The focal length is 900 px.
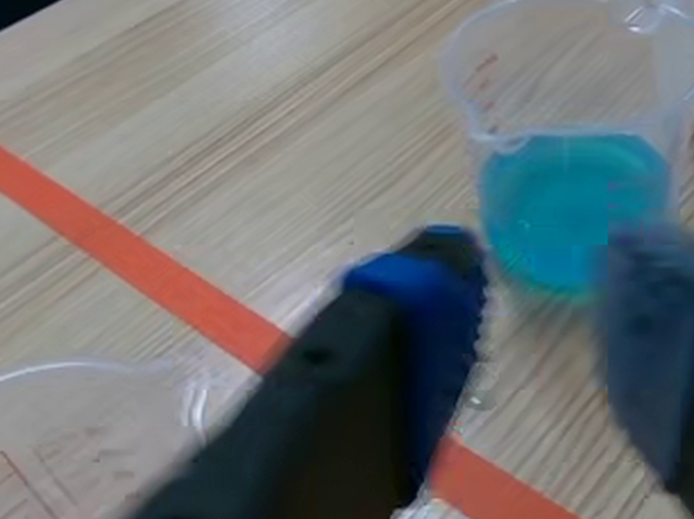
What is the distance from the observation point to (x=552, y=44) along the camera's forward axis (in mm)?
343

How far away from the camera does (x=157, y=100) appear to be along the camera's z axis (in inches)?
19.26

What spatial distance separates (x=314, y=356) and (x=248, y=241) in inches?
12.11

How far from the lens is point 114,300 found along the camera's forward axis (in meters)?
0.39

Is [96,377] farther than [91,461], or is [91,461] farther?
[91,461]

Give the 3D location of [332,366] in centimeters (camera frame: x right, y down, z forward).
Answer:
(-0.1, 1.0, 8.9)

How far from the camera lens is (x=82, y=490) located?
0.866ft

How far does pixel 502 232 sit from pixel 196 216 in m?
0.15

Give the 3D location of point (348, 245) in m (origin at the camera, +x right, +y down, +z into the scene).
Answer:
(0.002, -0.006, 0.380)

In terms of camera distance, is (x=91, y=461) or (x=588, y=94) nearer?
(x=91, y=461)

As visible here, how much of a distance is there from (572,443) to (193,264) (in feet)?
0.59

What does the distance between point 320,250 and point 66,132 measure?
0.18m

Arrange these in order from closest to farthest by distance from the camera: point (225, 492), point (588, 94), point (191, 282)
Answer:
point (225, 492) < point (588, 94) < point (191, 282)

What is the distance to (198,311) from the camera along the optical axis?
370mm

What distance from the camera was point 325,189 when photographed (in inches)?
16.17

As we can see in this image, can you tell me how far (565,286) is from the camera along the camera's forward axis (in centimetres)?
33.2

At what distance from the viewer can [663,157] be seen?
11.69 inches

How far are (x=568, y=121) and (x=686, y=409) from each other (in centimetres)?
28.4

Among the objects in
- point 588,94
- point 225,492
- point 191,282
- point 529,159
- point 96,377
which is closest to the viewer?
point 225,492

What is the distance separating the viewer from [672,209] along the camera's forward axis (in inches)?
12.77

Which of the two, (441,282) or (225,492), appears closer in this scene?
(225,492)

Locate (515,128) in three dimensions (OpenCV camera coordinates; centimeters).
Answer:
(7.1, -5.5, 36.6)

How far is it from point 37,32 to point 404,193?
297 mm
